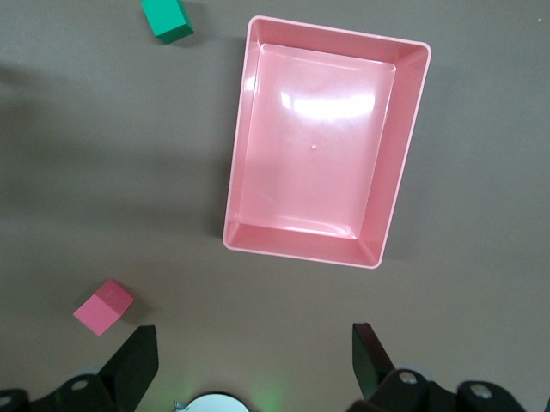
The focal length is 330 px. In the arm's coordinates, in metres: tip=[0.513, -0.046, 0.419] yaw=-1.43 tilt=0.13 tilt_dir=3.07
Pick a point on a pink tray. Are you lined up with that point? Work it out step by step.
Pink tray: at (331, 94)
Going straight down, the gripper lands at: (274, 183)
Error right in the image: about 0.093 m
Error up in the image: about 0.144 m
Image right, in the arm's axes = (cos(yaw), sin(yaw)) = (cos(-1.43), sin(-1.43)) = (0.140, -0.990)
Image up, in the arm's axes = (-sin(yaw), cos(yaw)) = (0.990, 0.140)
Move = error right * image right + error up * image up = 0.093 * (0.140, -0.990) + 0.144 * (0.990, 0.140) = (0.156, -0.072) m
New position = tip + move = (0.513, -0.046) + (0.156, -0.072) = (0.669, -0.118) m
Length of the move = sqrt(0.156^2 + (-0.072)^2) = 0.172 m
Lined up (within 0.02 m)? 0.172 >= 0.02, so no
